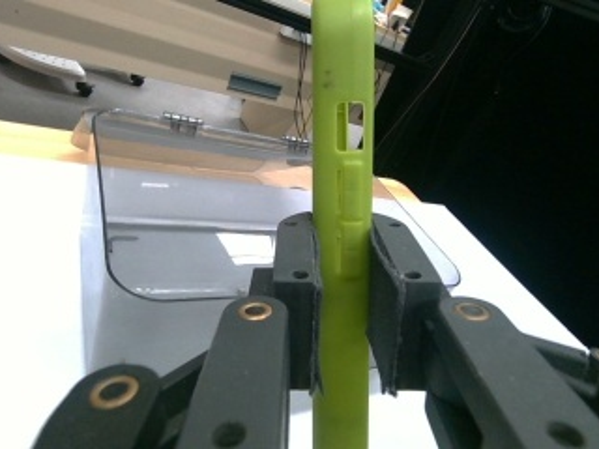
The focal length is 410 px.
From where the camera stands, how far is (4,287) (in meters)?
0.250

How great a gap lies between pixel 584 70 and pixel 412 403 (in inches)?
45.34

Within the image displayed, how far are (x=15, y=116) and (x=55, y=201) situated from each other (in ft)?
4.735

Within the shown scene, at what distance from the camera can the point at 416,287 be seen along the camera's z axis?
77 millimetres

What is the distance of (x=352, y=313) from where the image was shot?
0.098m

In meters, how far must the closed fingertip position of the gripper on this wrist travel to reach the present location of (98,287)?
0.126

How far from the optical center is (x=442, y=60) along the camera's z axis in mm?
1276

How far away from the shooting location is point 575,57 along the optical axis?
109.2cm

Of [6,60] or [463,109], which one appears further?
[6,60]

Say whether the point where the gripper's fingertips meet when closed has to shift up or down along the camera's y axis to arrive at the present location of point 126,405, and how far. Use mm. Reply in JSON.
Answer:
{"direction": "down", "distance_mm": 17}

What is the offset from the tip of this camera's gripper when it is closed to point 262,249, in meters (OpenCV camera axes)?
(-0.043, 0.016, 0.268)

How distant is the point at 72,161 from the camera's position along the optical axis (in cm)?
38.8

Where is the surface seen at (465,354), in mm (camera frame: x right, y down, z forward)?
(25, 20, 61)

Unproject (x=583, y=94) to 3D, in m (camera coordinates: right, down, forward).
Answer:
(0.755, -0.347, 1.074)

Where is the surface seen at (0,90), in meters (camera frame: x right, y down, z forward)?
(-1.143, -0.513, 1.538)

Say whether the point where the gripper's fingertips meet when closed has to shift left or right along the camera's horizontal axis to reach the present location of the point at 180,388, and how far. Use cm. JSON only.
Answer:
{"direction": "left", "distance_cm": 2.9}

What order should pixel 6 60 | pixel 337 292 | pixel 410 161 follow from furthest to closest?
pixel 6 60 > pixel 410 161 > pixel 337 292

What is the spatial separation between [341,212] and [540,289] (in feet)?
4.224

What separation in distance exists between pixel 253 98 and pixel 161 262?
4.376ft

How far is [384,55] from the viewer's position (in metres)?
1.259

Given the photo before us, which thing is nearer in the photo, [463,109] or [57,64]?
[463,109]

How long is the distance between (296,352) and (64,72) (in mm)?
1961

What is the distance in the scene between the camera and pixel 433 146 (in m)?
1.520

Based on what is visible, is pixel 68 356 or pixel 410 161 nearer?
pixel 68 356

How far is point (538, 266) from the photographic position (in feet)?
3.851

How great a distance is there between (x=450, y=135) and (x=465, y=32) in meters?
0.369

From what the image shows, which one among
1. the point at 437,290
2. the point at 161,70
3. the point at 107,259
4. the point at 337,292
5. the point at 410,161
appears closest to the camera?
the point at 437,290
